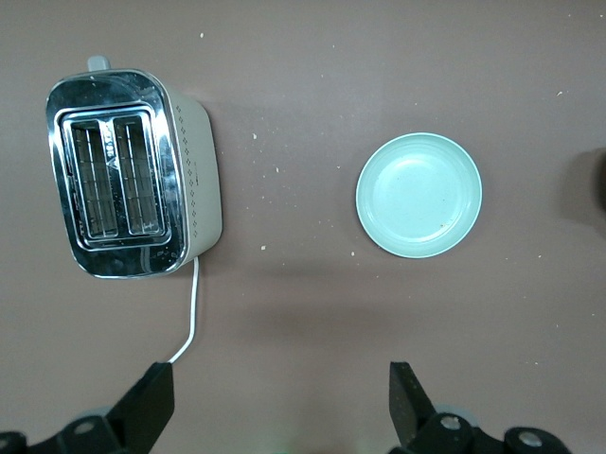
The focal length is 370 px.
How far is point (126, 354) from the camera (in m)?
0.663
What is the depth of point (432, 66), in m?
0.568
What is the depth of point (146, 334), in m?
0.655
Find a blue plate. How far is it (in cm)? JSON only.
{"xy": [419, 184], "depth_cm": 59.1}
